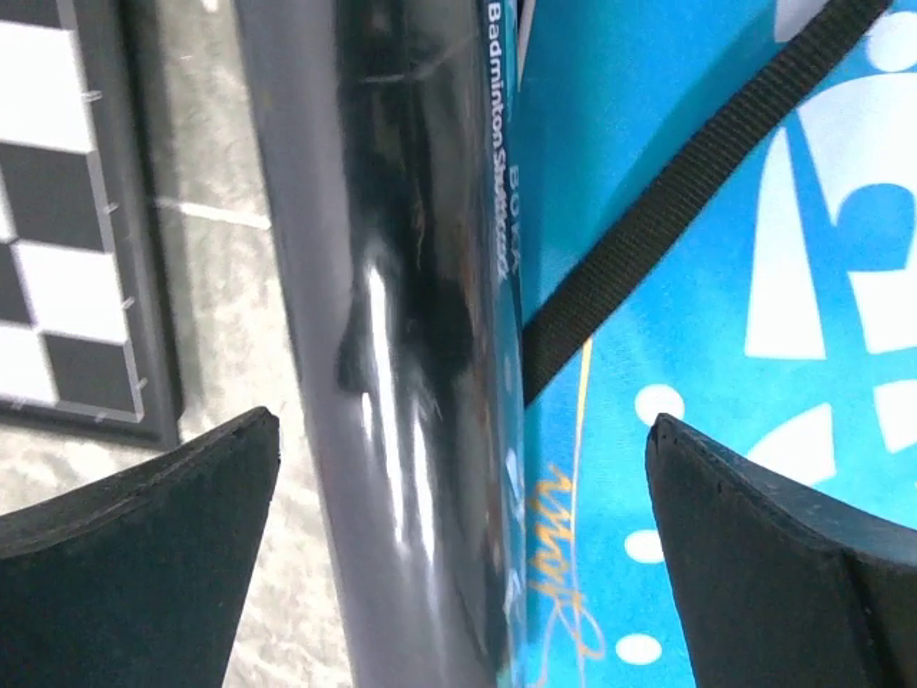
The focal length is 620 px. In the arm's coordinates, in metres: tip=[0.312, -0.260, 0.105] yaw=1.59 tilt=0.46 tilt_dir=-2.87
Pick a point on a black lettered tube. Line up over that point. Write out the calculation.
Black lettered tube: pixel (366, 68)
Where the gripper would land: (464, 415)
Gap right in the image ≈ -0.019 m
Gap up in the image ≈ 0.077 m
Image right, in the arm's axes = (cos(yaw), sin(yaw)) = (cos(1.59), sin(1.59)) = (-0.019, 1.000)
Image up, in the arm's axes = (-sin(yaw), cos(yaw)) = (-1.000, -0.019)
Move = gap right × image right + gap up × image up = -0.019 × (-0.019, 1.000) + 0.077 × (-1.000, -0.019) = (-0.077, -0.020) m
New position = tip + move = (0.312, -0.260) + (-0.077, -0.020) = (0.235, -0.280) m
Distance to move = √((-0.077)² + (-0.020)²) = 0.080 m
Lined up to begin with (within 0.02 m)? 0.080 ≥ 0.02, so no
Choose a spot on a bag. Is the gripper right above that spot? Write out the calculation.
Bag: pixel (846, 323)
Where the gripper would land: (464, 415)
Gap right in the image ≈ 0.107 m
Gap up in the image ≈ 0.008 m
Image right, in the arm's axes = (cos(yaw), sin(yaw)) = (cos(1.59), sin(1.59)) = (-0.019, 1.000)
Image up, in the arm's axes = (-sin(yaw), cos(yaw)) = (-1.000, -0.019)
Move = gap right × image right + gap up × image up = 0.107 × (-0.019, 1.000) + 0.008 × (-1.000, -0.019) = (-0.010, 0.107) m
New position = tip + move = (0.312, -0.260) + (-0.010, 0.107) = (0.302, -0.153) m
Distance to move = √((-0.010)² + 0.107²) = 0.107 m
Lined up (within 0.02 m)? 0.107 ≥ 0.02, so no
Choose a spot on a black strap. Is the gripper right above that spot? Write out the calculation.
Black strap: pixel (626, 251)
Where the gripper would land: (464, 415)
Gap right in the image ≈ 0.041 m
Gap up in the image ≈ 0.026 m
Image right, in the arm's axes = (cos(yaw), sin(yaw)) = (cos(1.59), sin(1.59)) = (-0.019, 1.000)
Image up, in the arm's axes = (-sin(yaw), cos(yaw)) = (-1.000, -0.019)
Move = gap right × image right + gap up × image up = 0.041 × (-0.019, 1.000) + 0.026 × (-1.000, -0.019) = (-0.027, 0.041) m
New position = tip + move = (0.312, -0.260) + (-0.027, 0.041) = (0.285, -0.219) m
Distance to move = √((-0.027)² + 0.041²) = 0.049 m
Lined up (within 0.02 m)? 0.049 ≥ 0.02, so no
